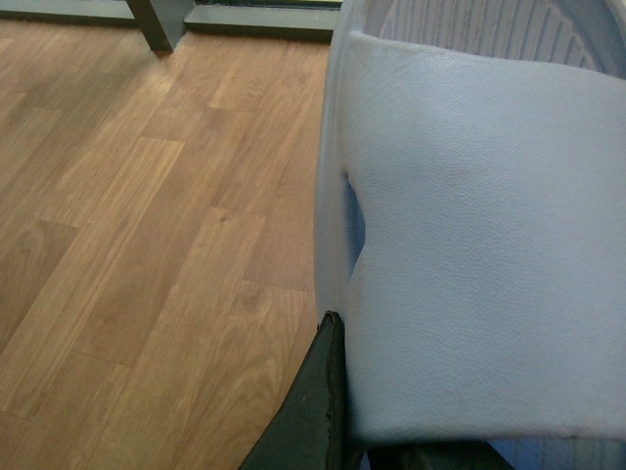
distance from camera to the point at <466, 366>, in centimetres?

~6 cm

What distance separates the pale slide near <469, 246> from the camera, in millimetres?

~65 mm

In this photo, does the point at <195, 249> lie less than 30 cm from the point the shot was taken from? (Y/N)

N

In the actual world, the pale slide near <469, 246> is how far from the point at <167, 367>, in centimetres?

~55 cm

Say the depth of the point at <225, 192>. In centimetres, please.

~68 cm

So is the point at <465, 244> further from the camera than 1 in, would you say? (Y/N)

Y

